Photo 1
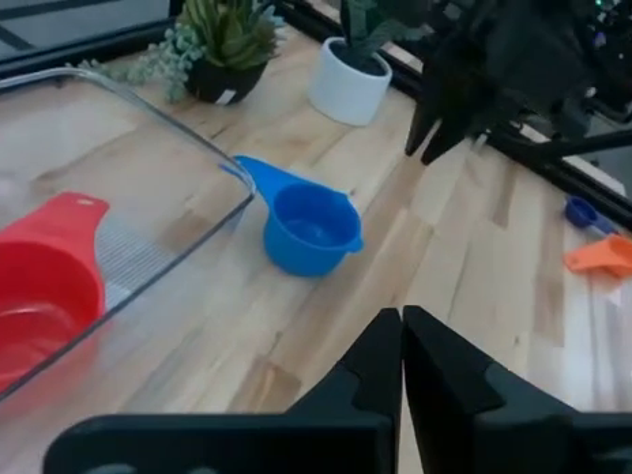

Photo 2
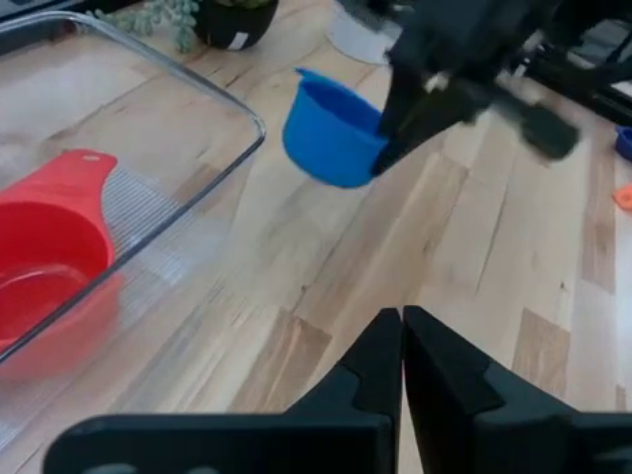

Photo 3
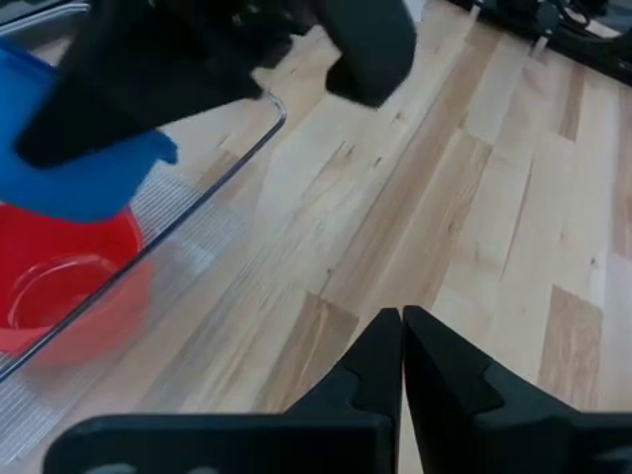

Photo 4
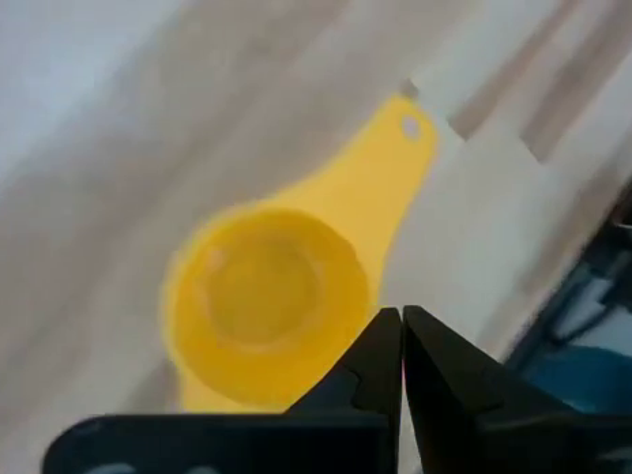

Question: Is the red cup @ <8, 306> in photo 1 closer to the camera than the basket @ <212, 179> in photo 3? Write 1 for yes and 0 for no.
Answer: 1

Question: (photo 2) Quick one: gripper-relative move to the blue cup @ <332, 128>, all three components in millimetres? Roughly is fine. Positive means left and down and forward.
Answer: [+27, -33, +185]

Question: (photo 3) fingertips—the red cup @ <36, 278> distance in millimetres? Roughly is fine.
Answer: 247

